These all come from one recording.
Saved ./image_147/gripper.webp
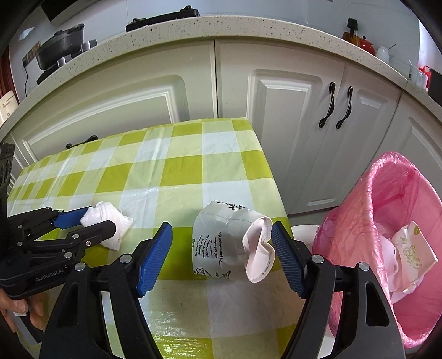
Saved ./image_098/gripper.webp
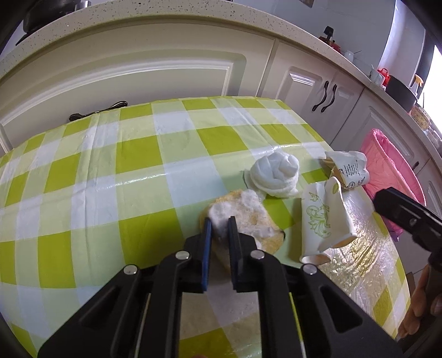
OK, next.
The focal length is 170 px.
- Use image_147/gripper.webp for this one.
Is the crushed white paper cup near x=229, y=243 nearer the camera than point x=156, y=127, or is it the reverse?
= crushed white paper cup near x=229, y=243
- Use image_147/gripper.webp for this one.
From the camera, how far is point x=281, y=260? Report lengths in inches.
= 3.8
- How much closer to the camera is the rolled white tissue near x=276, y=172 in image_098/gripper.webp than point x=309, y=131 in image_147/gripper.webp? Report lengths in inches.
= 8.9
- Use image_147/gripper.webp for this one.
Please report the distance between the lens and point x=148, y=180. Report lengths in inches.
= 8.5
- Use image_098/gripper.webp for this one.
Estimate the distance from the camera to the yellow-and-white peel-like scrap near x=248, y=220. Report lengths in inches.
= 5.1
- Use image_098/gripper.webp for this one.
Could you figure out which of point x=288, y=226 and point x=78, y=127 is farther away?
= point x=78, y=127
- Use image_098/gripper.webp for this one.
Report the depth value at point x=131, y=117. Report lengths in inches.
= 9.1
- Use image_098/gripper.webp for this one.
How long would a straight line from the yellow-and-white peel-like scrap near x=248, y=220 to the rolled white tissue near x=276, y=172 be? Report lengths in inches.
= 2.3
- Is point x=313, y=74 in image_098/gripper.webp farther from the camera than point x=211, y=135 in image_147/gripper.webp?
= Yes.
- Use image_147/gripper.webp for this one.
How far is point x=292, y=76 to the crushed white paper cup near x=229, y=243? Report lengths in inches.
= 13.3
